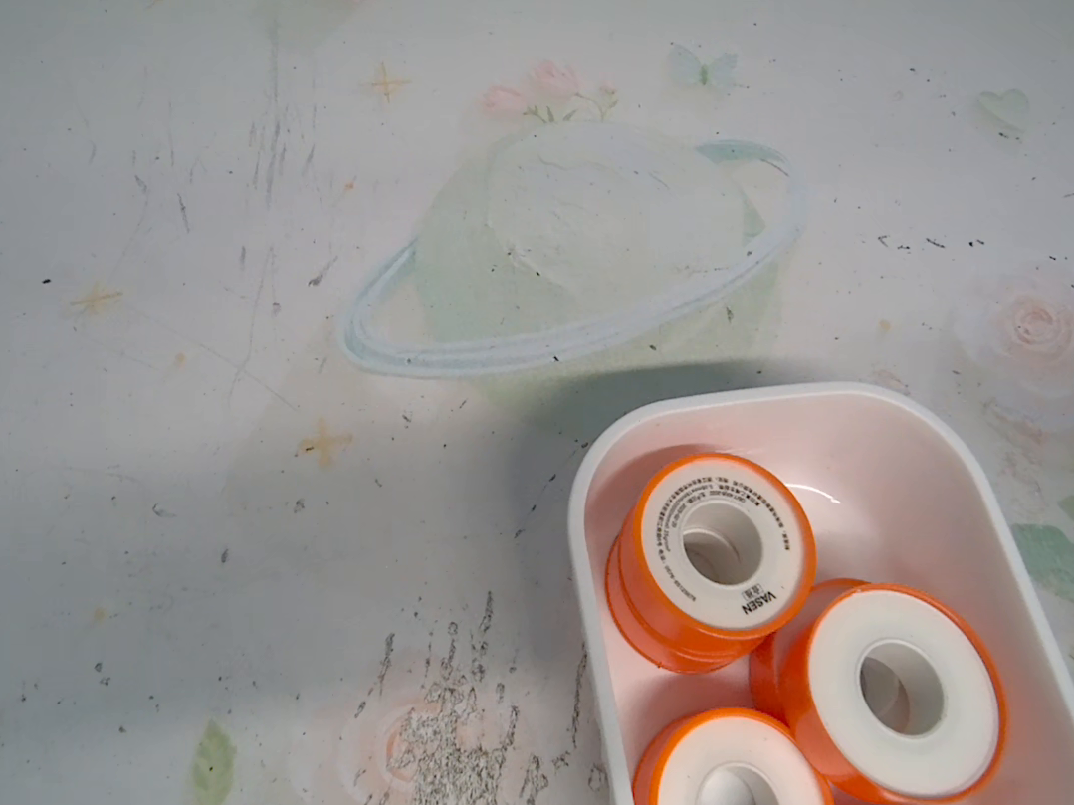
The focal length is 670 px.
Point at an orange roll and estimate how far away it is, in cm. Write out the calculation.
Location: (714, 551)
Endpoints: (651, 660), (768, 473)
Apparent size = √((768 − 651)² + (660 − 473)²) = 221 px
True size ≈ 8.6 cm
Distance from the camera = focal length × true size / apparent size = 670 × 8.6 / 221 = 26.1 cm
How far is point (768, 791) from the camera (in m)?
0.256
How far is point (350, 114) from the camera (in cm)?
39.2
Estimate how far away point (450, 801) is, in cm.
26.8
